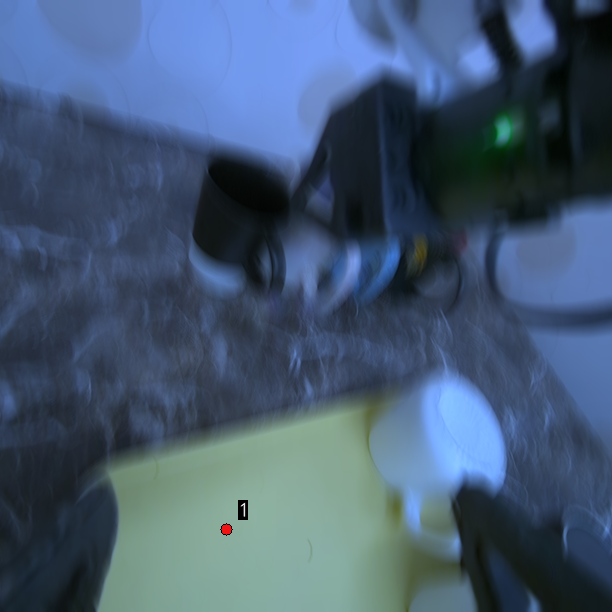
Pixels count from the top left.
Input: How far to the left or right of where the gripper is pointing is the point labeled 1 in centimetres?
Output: 4.2 centimeters to the left
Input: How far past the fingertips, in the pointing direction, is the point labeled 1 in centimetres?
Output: approx. 9.0 centimeters
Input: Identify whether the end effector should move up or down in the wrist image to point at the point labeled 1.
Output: down
